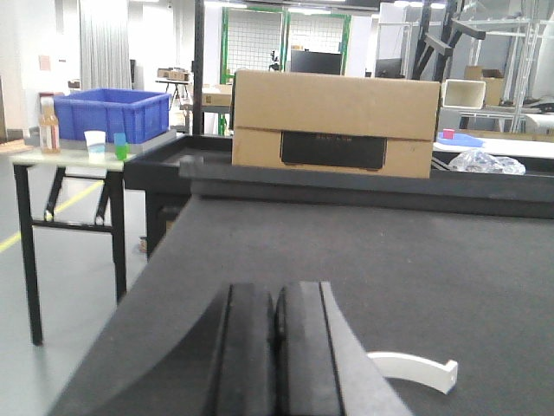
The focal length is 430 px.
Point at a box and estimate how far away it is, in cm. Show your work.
Location: (312, 121)
Endpoints: (234, 117), (434, 130)
Size in pixels = √((434 − 234)² + (130 − 117)²) = 200 px
True size ≈ 46.0 cm
Distance from the camera = focal length × true size ÷ size in pixels = 430 × 46.0 ÷ 200 = 98.9 cm
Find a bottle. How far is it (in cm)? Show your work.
Location: (48, 125)
Endpoints: (47, 97), (50, 152)
Size in pixels = √((50 − 47)² + (152 − 97)²) = 55 px
True size ≈ 19.5 cm
Distance from the camera = focal length × true size ÷ size in pixels = 430 × 19.5 ÷ 55 = 152.5 cm
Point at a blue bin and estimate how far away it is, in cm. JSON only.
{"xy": [133, 113], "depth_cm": 154.1}
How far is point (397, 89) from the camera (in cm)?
96.6
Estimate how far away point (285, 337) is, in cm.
8.8
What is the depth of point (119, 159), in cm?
144.8
